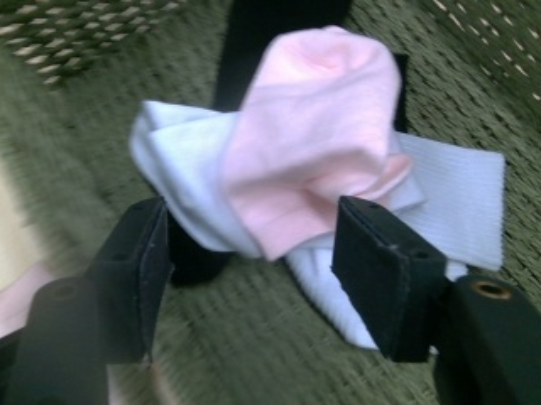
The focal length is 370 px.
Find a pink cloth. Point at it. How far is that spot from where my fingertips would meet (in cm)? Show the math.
Where the fingertips would meet: at (248, 223), depth ≈ 11.2 cm
Pink cloth: at (308, 156), depth ≈ 16.8 cm
Ahead = object depth - fingertip depth = 16.8 - 11.2 = 5.6 cm
Right of the fingertips ≈ 3.2 cm
Down from the fingertips ≈ -2.8 cm
Total distance = √(ahead² + right² + down²) = √(5.6² + 3.2² + (-2.8)²) = 7.0 cm
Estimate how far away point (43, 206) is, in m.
0.125
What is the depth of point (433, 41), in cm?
23.8
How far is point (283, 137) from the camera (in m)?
0.174
